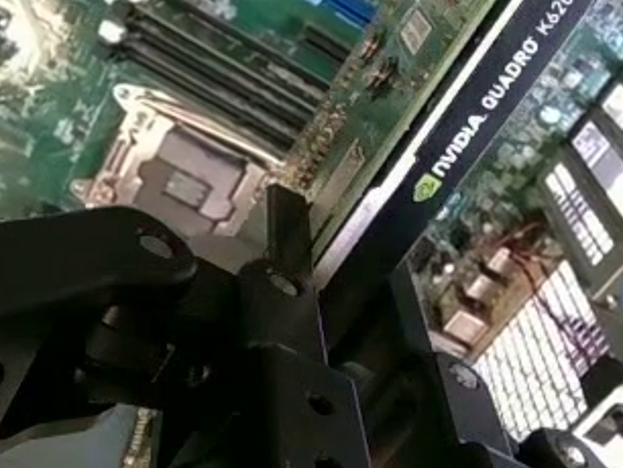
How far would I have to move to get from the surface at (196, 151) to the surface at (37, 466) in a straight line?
Close to 16.0 cm.
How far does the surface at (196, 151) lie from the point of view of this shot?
Somewhere near 38.8 cm.
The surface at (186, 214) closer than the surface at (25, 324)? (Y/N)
N
